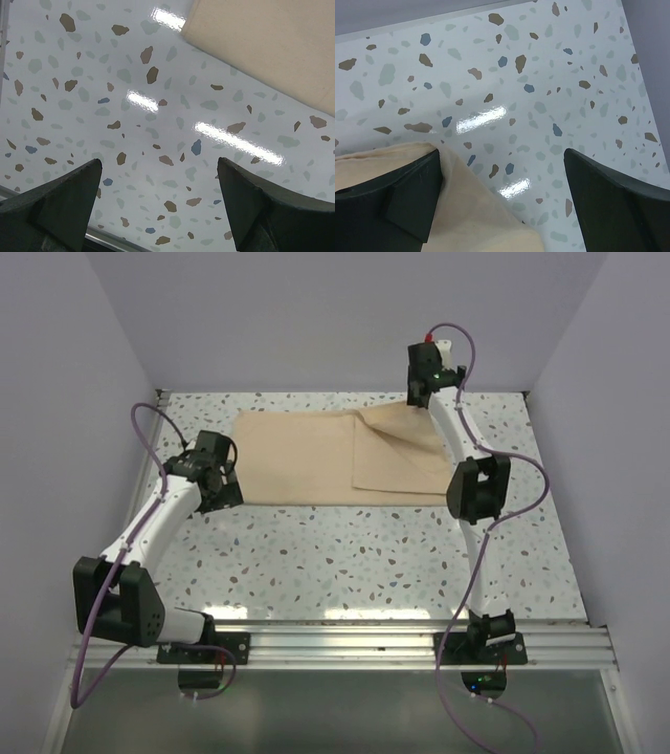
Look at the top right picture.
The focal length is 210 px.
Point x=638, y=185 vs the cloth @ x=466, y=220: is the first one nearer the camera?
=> yes
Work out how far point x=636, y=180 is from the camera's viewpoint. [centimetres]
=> 8.7 centimetres
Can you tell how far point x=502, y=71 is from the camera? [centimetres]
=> 28.0 centimetres
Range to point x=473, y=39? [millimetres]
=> 268 millimetres
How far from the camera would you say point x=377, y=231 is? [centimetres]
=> 7.1 centimetres
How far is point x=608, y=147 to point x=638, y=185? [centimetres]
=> 27.3 centimetres
